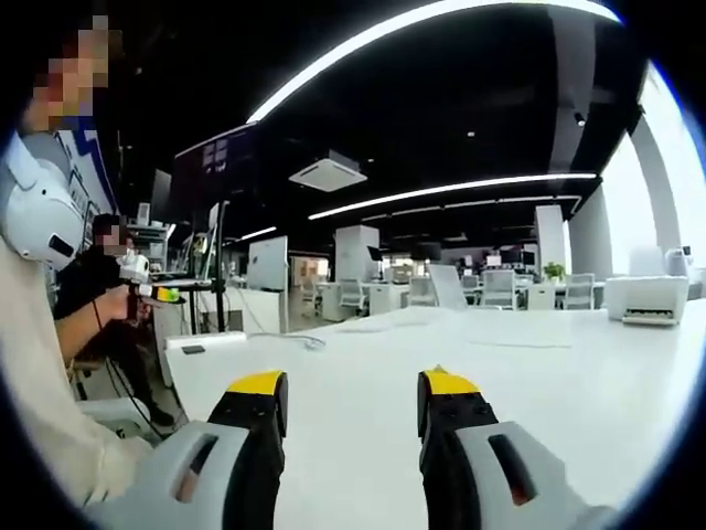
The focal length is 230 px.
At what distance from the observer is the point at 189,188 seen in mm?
934

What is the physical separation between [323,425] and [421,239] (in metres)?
5.34

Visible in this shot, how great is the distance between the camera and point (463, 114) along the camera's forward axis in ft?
6.88

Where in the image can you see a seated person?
[105,298]

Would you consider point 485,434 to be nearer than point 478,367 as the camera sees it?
Yes

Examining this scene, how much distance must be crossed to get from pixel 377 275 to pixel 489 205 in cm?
321.0

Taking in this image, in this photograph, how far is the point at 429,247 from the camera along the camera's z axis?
14.073ft

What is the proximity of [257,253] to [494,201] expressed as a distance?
4.92 metres

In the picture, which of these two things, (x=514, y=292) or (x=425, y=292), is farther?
(x=425, y=292)

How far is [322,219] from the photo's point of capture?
199.76 inches

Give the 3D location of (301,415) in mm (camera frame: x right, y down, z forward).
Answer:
(-61, 178, 237)

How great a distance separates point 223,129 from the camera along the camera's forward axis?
7.412ft

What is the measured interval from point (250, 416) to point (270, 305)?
2.19 m

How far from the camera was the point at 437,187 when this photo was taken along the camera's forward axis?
3871 mm

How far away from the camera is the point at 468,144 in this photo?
270.0cm

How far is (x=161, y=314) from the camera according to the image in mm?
1315

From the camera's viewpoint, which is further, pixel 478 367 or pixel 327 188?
pixel 327 188

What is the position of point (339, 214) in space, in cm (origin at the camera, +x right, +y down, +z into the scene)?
(-27.9, -117.3, 495.3)
